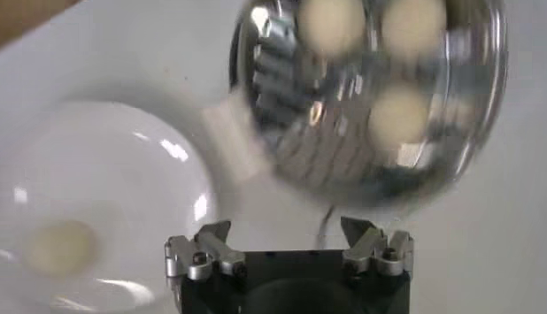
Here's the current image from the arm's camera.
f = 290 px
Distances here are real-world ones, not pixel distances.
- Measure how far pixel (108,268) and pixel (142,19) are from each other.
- Approximately 38.5 cm.
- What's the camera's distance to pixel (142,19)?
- Depth: 42.9 cm.
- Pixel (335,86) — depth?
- The camera is 34.9 cm from pixel (335,86).
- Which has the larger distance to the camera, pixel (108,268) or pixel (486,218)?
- Pixel (486,218), it's more distant.
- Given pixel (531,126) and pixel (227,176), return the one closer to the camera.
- That's pixel (227,176).
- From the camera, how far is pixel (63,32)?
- Somewhere near 41.2 cm.
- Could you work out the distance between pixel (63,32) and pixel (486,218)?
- I get 81.5 cm.
